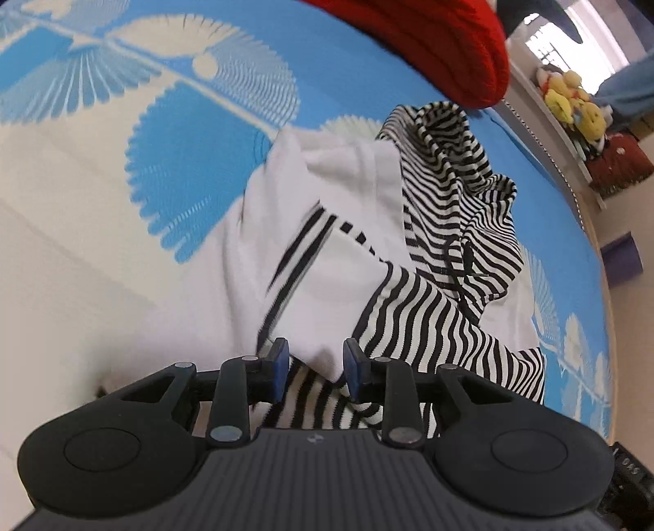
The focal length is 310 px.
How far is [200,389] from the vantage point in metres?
0.089

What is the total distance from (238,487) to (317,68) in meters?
0.450

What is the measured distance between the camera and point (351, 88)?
37.3 centimetres

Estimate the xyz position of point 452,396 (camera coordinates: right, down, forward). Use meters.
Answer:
(0.036, 0.035, 0.075)

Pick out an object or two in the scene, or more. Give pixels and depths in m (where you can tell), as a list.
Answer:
- white shelf [540,103]: 0.803 m
- window [570,45]

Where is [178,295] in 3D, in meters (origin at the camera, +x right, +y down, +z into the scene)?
(-0.097, 0.016, 0.188)

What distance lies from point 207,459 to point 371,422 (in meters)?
0.183

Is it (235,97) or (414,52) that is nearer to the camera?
(235,97)

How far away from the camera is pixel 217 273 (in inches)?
8.10

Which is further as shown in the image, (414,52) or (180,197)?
(414,52)

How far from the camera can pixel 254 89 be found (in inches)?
11.25

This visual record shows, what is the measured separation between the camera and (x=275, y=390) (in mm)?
99

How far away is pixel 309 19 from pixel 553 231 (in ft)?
2.441

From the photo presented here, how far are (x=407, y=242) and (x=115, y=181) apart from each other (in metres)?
0.274

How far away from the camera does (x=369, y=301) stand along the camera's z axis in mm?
242

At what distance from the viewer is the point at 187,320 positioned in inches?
7.28

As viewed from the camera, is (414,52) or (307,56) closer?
(307,56)

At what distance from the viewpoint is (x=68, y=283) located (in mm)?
151
